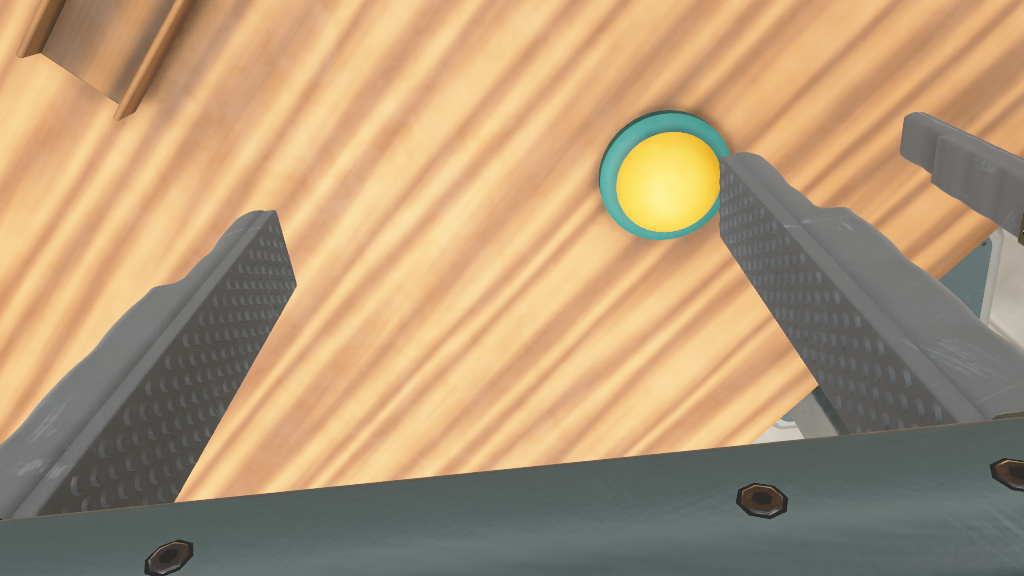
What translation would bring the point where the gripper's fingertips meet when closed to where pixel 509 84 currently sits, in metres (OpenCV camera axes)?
(0.001, -0.166, 0.462)

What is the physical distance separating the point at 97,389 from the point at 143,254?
68.7cm

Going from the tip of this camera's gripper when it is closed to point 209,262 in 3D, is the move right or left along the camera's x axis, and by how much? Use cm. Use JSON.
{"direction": "left", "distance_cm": 6.7}

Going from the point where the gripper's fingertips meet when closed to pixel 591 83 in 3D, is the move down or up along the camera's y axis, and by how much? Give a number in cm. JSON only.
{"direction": "up", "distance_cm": 16.7}

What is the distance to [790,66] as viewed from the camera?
664 millimetres

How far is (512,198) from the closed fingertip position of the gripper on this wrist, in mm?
515

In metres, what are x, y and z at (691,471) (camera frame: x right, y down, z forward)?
(0.018, 0.019, 0.076)

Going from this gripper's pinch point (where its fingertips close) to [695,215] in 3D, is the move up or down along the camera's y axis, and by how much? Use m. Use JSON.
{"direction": "up", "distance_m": 0.048}

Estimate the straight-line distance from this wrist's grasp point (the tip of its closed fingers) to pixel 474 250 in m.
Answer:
0.537

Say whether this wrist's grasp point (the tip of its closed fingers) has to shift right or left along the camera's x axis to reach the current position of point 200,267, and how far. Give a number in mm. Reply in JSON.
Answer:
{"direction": "left", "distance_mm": 69}

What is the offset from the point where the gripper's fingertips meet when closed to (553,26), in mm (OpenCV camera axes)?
(40, -210, 440)

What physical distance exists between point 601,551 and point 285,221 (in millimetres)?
704

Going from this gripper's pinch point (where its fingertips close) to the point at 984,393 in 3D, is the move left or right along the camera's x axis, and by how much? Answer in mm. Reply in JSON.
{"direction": "right", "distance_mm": 65}

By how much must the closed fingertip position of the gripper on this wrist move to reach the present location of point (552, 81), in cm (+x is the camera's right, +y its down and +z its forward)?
(4.0, -16.8, 46.1)

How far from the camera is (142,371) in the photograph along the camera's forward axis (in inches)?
5.19

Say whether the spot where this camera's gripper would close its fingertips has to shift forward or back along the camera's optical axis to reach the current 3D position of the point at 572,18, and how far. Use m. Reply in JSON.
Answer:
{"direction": "forward", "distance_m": 0.437}

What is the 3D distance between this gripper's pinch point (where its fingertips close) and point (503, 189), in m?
0.513

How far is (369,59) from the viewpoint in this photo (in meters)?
0.659

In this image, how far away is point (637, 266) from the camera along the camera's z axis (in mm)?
752

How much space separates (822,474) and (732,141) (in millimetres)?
664
